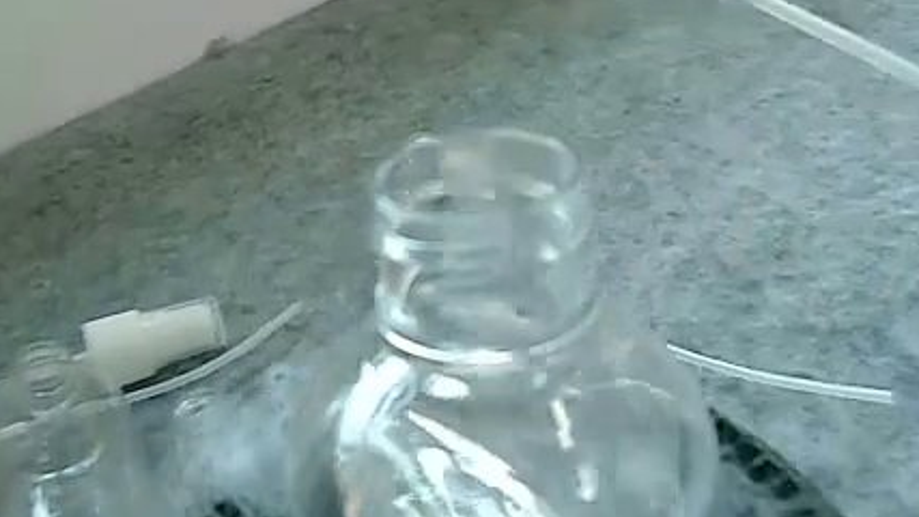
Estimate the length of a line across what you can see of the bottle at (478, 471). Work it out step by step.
True size ~ 4.8 cm
Edge pixels: (295, 471), (717, 471)
Size in pixels = 717 - 295 = 422 px
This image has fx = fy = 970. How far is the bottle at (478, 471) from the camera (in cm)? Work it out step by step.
Depth = focal length * true size / size in pixels = 970 * 4.8 / 422 = 11.0 cm
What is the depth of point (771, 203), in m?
0.318
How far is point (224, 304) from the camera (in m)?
0.333
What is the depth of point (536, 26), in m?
0.443
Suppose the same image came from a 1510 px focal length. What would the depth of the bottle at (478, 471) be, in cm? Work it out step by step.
Depth = focal length * true size / size in pixels = 1510 * 4.8 / 422 = 17.2 cm
